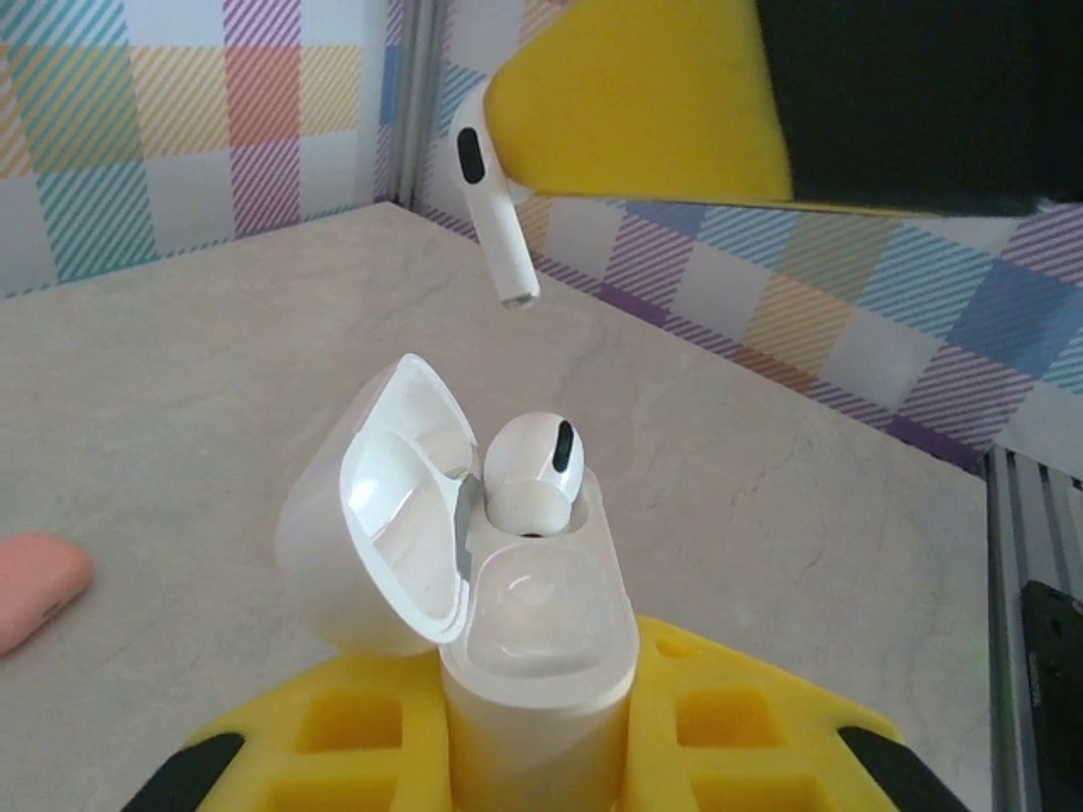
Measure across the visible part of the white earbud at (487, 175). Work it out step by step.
Actual size ≈ 3.0 cm
Endpoints: (462, 100), (530, 301)
Apparent size = √((530 − 462)² + (301 − 100)²) = 212 px
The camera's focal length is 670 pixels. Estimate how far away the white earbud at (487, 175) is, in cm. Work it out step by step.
Distance = focal length × actual size / apparent size = 670 × 3.0 / 212 = 9.5 cm
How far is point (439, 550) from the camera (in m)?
0.074
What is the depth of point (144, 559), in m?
0.342
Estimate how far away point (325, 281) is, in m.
0.623
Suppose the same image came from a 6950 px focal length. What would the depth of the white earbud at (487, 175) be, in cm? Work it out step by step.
Distance = focal length × actual size / apparent size = 6950 × 3.0 / 212 = 98.3 cm
